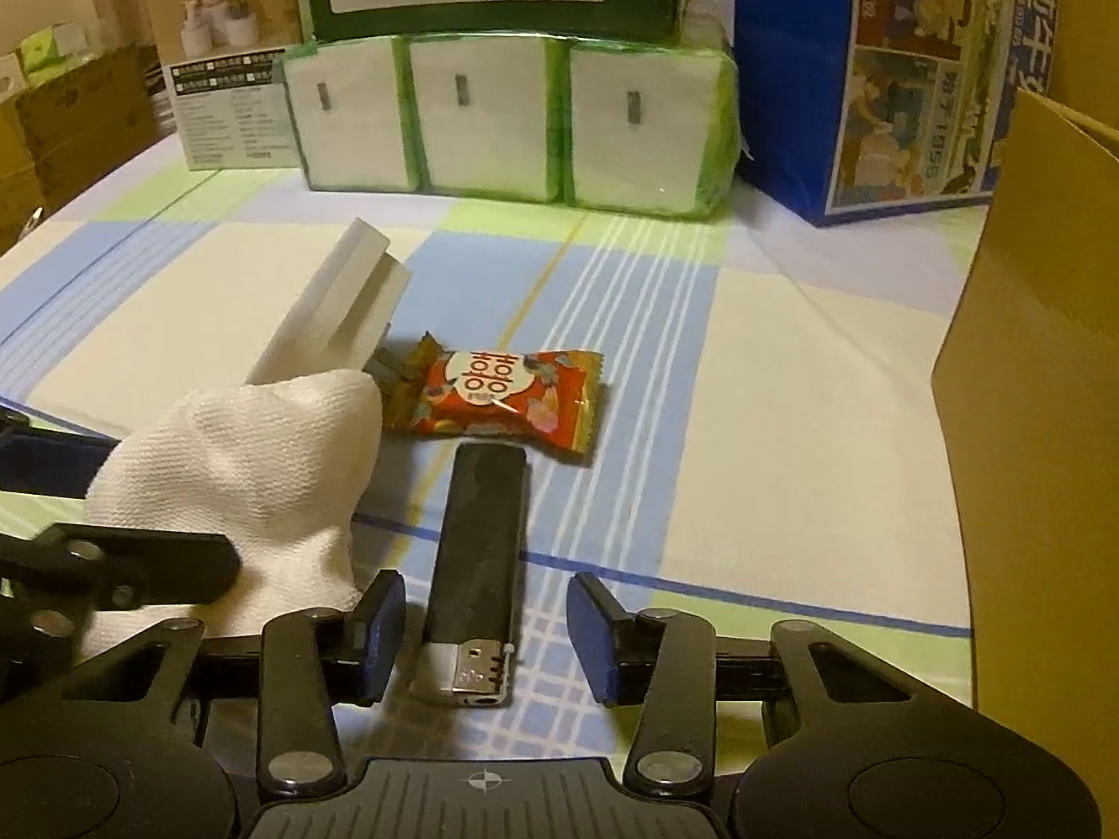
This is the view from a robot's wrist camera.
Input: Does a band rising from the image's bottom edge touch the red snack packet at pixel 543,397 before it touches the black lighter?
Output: no
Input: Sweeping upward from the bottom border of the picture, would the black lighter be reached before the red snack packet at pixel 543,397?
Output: yes
